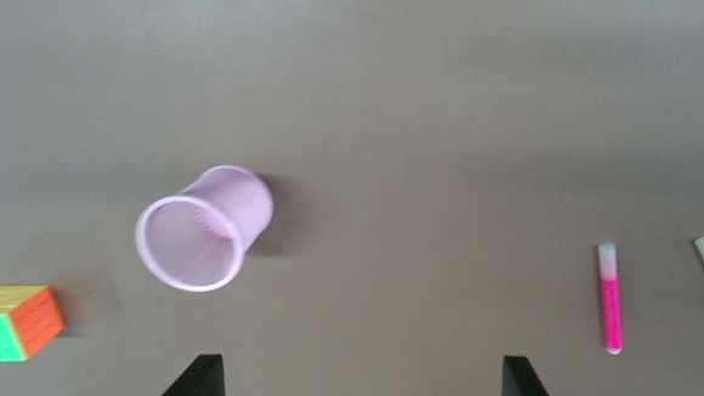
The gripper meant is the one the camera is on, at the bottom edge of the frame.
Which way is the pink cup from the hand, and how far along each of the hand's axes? left: 18.6 cm, then up: 0.7 cm, then forward: 30.7 cm
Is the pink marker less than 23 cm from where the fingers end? no
